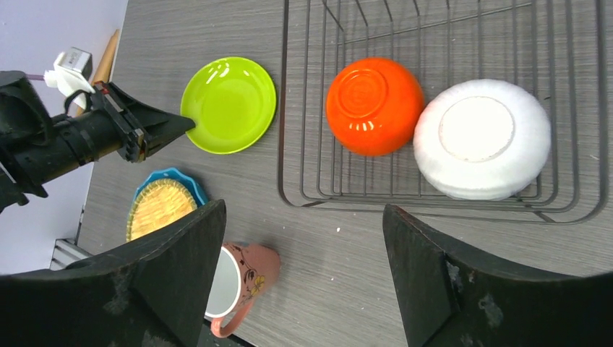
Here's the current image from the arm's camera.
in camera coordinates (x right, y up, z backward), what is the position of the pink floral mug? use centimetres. (-6.7, -10.6, -35.0)
